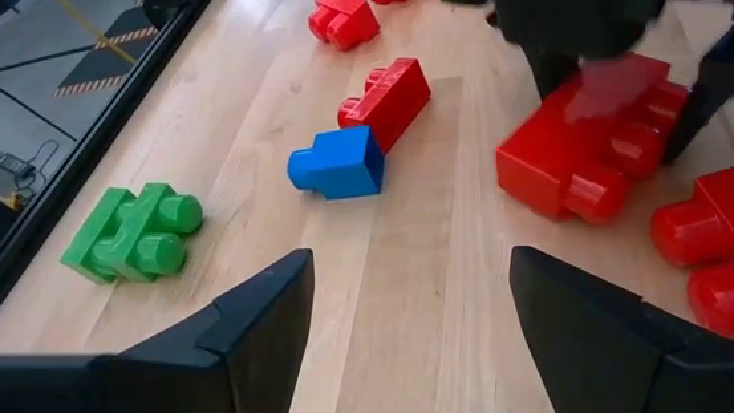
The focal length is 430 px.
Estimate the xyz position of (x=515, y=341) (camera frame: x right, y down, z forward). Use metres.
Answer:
(0.068, 0.062, 0.195)

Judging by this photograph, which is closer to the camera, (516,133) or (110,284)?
(516,133)

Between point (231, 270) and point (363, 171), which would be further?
point (231, 270)

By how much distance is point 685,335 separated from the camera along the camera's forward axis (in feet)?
0.204

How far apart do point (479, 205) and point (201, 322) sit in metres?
0.198

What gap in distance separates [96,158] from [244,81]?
164 mm

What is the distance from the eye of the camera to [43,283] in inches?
13.37

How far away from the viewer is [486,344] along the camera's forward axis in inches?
7.83

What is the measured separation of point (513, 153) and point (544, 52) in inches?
2.19

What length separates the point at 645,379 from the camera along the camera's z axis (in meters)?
0.061

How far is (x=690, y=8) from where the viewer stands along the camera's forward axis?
0.909 ft

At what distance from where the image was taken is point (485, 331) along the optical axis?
20.3 centimetres

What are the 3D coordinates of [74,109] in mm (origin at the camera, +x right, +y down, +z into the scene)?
(-1880, -625, 2759)

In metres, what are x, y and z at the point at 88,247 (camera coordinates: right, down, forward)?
(-0.191, 0.028, 0.296)

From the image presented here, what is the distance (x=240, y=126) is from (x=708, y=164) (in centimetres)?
32.9

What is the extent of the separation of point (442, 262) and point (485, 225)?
32 millimetres

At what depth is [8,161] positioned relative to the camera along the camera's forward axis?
2.557 metres

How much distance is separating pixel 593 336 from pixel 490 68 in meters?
0.273

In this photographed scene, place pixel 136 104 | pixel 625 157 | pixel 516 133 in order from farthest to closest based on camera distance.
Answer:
pixel 136 104 → pixel 516 133 → pixel 625 157

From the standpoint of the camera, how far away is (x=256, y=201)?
0.312 metres

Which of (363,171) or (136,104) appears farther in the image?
(136,104)

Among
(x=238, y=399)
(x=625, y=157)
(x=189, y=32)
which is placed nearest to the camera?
(x=238, y=399)

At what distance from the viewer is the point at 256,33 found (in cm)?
47.1
